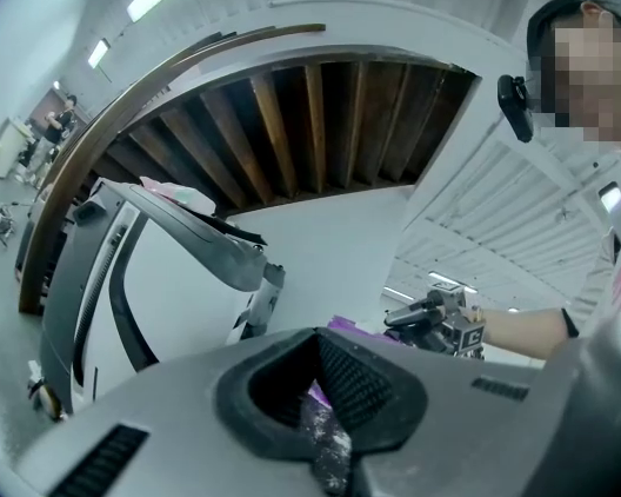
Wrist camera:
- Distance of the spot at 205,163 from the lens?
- About 1.114 m.
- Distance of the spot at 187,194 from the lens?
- About 0.508 m.
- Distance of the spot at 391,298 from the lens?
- About 5.164 m.
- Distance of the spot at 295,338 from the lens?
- About 0.094 m.
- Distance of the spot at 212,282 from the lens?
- About 0.382 m.
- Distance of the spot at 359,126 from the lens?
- About 1.104 m.
